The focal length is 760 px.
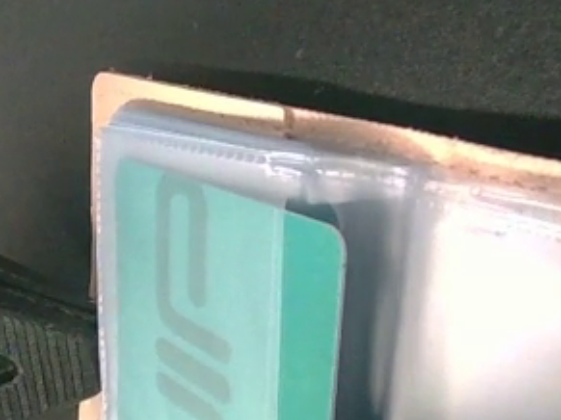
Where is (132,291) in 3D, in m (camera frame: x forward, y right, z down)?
(0.130, -0.026, 0.014)

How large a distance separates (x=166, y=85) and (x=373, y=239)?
5.4 centimetres

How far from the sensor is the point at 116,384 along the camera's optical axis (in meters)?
0.14

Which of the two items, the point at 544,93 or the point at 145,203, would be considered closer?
the point at 544,93

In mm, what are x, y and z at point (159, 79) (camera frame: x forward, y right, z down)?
(141, -22, -24)

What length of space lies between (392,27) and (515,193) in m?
0.03

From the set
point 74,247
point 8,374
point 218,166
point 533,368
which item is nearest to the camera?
point 533,368

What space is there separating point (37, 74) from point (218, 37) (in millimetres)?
69

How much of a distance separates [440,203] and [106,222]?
68 millimetres

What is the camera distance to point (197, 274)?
0.380 feet

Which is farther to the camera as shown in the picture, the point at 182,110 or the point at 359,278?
the point at 182,110

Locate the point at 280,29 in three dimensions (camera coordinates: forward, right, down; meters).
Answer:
(0.117, 0.000, -0.027)

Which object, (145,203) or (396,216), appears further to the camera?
(145,203)

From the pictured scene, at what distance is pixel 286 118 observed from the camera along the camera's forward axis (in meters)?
0.11

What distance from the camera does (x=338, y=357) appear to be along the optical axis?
0.10 meters

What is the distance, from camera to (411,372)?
0.10 metres

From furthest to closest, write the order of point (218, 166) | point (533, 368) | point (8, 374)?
1. point (8, 374)
2. point (218, 166)
3. point (533, 368)

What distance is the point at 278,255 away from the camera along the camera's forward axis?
102mm

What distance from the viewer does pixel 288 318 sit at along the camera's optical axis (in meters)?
0.10

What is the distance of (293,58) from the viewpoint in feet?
0.38

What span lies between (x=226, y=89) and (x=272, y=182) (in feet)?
0.09

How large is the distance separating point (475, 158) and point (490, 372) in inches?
0.98

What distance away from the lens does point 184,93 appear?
130 millimetres
